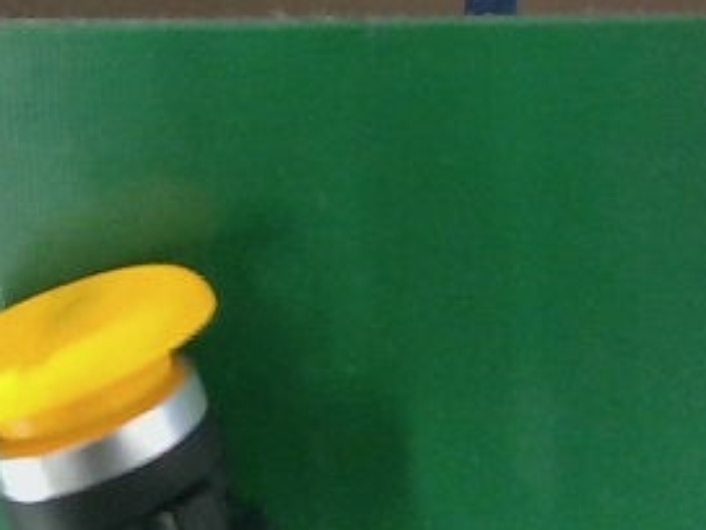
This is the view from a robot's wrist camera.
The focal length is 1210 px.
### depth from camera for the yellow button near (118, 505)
The camera is 15.0 cm from the yellow button near (118, 505).

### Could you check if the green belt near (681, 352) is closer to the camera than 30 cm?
yes

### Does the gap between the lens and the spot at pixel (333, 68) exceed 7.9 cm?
yes

